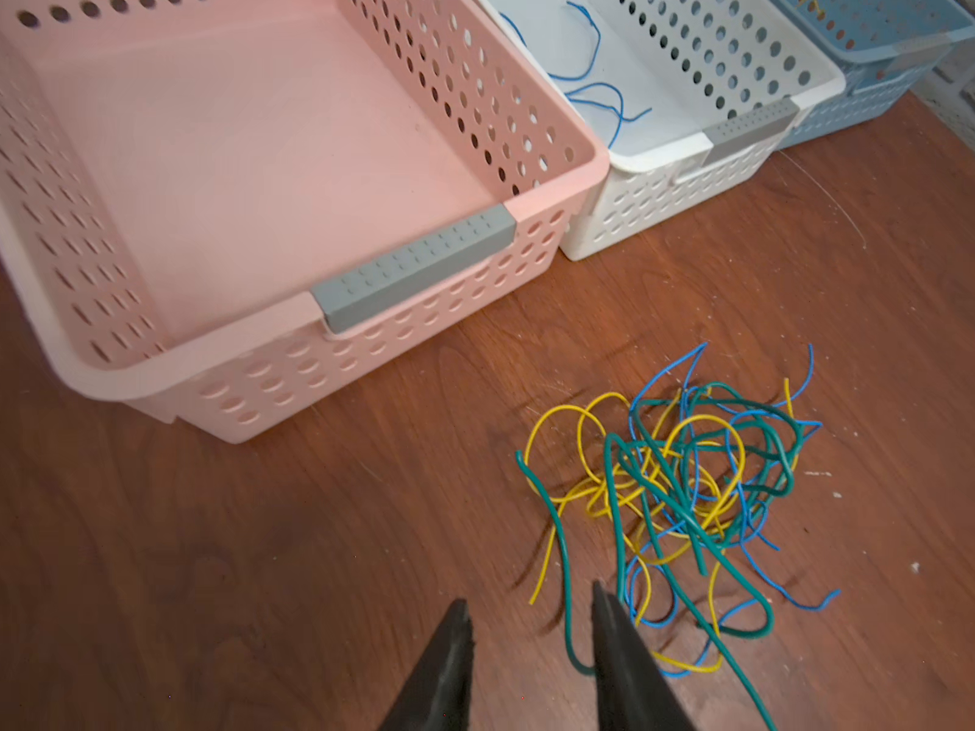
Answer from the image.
1. What's the vertical misalignment between the gripper heading and the pink basket at pixel <278, 385>, seen in the wrist cam? In inches, please.
Up: 0.3 inches
2. How much lateral travel brings the tool tip in line with the pink basket at pixel <278, 385>? In inches, please.
Left: 4.2 inches
3. If we only count the gripper's forward direction, how far is the pink basket at pixel <278, 385> from the fingertips? In inches, please.
Around 3.4 inches
